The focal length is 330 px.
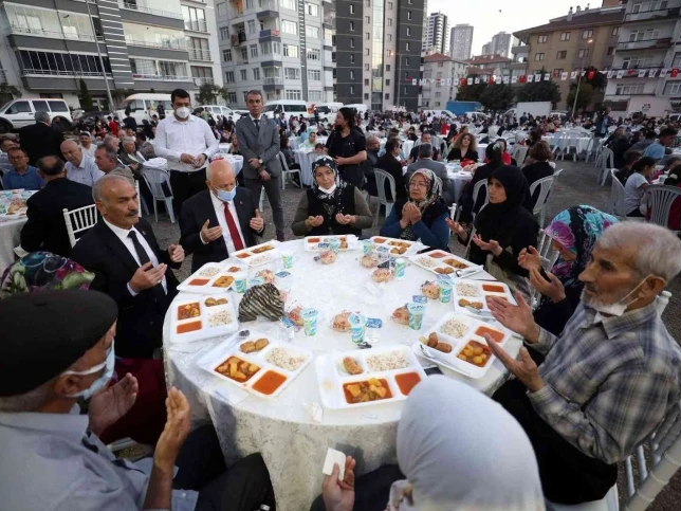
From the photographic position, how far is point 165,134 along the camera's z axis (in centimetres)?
529

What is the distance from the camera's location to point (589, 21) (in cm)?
4568

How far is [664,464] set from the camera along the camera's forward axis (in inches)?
53.1

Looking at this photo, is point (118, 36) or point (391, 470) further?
point (118, 36)

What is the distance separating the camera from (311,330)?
6.63 ft

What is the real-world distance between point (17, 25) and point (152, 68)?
9.67m

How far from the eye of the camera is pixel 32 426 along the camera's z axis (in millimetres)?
981

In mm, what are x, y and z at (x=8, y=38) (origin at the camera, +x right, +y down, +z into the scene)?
(-25158, -16428, 24239)

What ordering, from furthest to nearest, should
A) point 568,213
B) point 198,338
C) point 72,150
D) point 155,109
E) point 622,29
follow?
point 622,29
point 155,109
point 72,150
point 568,213
point 198,338

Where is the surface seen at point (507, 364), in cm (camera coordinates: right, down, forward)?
(84, 55, 167)

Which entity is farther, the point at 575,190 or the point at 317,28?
the point at 317,28

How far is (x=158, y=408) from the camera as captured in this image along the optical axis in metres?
2.12

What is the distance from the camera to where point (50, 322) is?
1.01 metres

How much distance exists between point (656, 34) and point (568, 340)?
178ft

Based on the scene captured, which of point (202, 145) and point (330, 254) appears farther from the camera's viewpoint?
point (202, 145)

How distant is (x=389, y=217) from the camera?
4.03 m

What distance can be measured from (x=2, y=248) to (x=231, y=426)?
468cm

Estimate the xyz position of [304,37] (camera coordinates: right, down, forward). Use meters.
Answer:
(-4.53, -26.72, 40.10)

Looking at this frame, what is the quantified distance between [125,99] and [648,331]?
35.5 metres

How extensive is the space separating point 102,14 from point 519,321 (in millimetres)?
38819

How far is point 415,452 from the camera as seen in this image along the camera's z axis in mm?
932

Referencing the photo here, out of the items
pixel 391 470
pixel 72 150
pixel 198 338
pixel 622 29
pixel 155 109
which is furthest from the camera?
pixel 622 29

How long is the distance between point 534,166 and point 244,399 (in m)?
6.56
